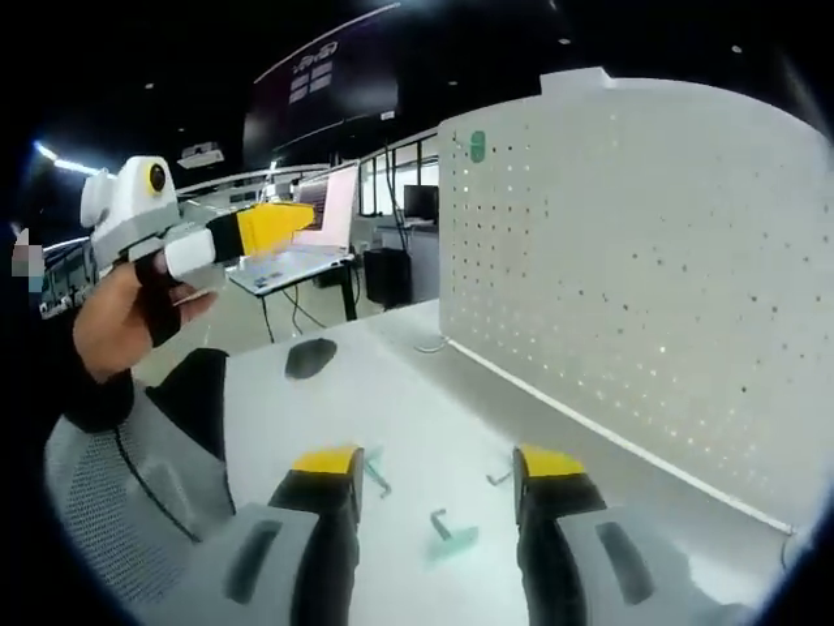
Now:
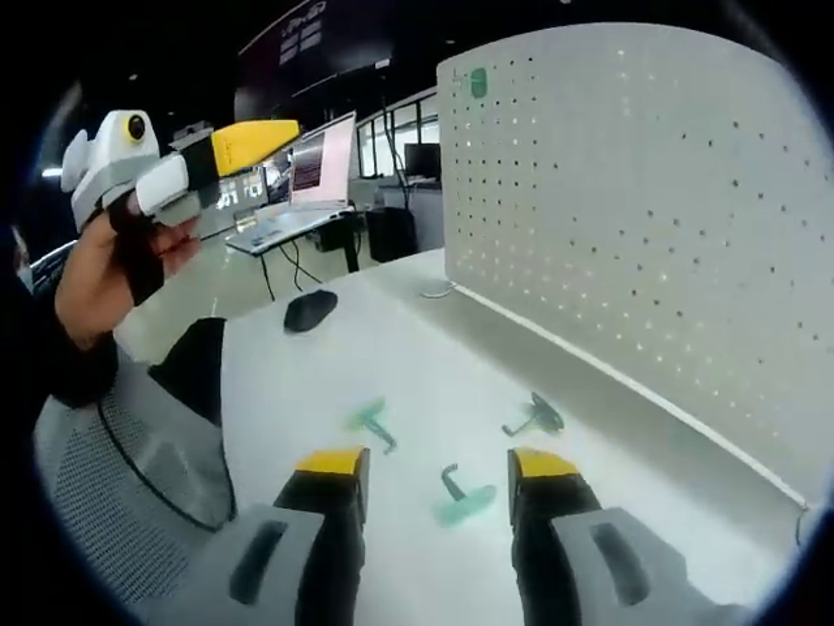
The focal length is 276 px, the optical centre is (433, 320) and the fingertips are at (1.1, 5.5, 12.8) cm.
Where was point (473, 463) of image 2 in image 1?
[460, 508]
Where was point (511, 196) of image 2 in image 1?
[505, 258]
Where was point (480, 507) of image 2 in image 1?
[464, 547]
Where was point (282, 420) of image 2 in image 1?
[284, 460]
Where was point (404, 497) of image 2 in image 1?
[397, 535]
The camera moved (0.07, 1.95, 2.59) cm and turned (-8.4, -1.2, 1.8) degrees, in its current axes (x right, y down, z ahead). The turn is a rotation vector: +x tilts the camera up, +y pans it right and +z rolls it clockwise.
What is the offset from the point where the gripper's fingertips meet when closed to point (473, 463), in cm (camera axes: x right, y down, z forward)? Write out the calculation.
Same point in image 1: (460, 508)
Lens distortion: too large to triangulate
Estimated depth ≈ 19.4 cm
Right of the camera ≈ 3.2 cm
Down from the camera ≈ 11.3 cm
Offset = (right, down, depth) - fingertips = (3.2, 11.3, 19.4) - (1.1, 5.5, 12.8) = (2.1, 5.8, 6.6) cm
Is that point where the fingertips would close? no
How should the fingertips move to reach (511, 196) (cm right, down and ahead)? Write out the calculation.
Same point in image 1: (505, 258)
Lens distortion: too large to triangulate
Estimated depth ≈ 29.0 cm
Right of the camera ≈ 9.1 cm
Down from the camera ≈ -14.4 cm
Offset = (right, down, depth) - fingertips = (9.1, -14.4, 29.0) - (1.1, 5.5, 12.8) = (8.0, -19.9, 16.2) cm
Is that point where the fingertips would close? no
